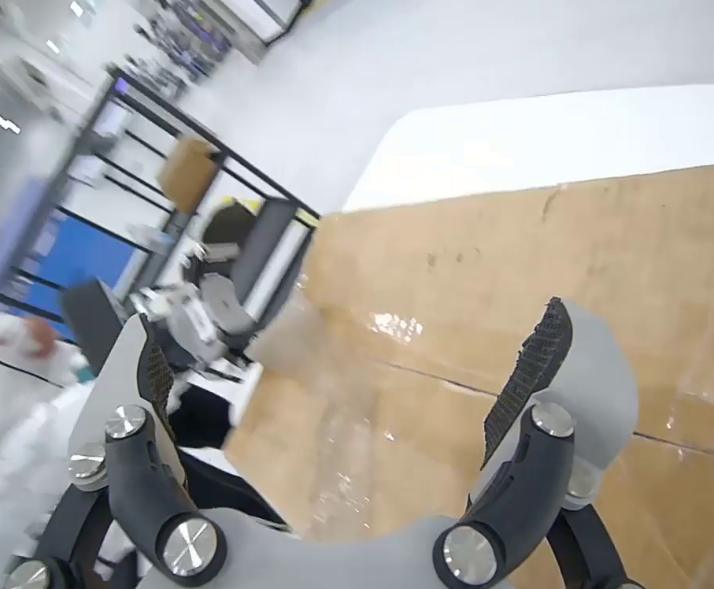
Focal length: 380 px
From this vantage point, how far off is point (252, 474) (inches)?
About 11.5 inches.

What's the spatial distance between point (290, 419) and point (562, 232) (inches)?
approx 8.9 inches

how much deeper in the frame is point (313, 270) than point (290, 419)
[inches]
Point (313, 270) is 2.1 inches farther back.

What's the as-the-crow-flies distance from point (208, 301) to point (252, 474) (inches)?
Estimated: 5.7 inches.

